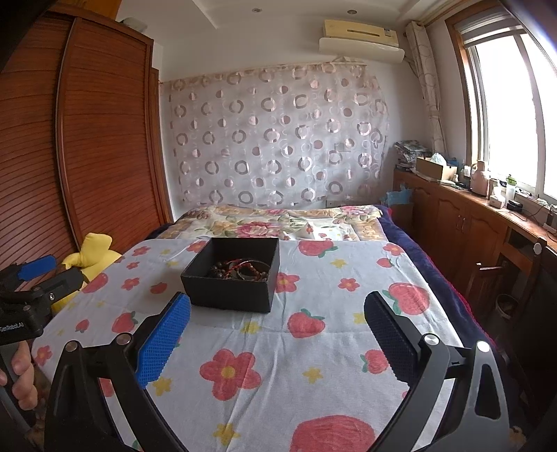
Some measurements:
Is it the case that the spot at pixel (306, 148) lies farther from the camera than the spot at pixel (232, 315)? Answer: Yes
which is deeper the spot at pixel (350, 266) or the spot at pixel (426, 137) Answer: The spot at pixel (426, 137)
Camera-to-spot at pixel (404, 151) range? Answer: 5.7 feet
Which one is less deep in the scene, the spot at pixel (163, 150) or the spot at pixel (115, 152)? Answer: The spot at pixel (115, 152)
What distance separates the spot at pixel (426, 137) from the spot at pixel (115, 152)? Answer: 8.9 feet
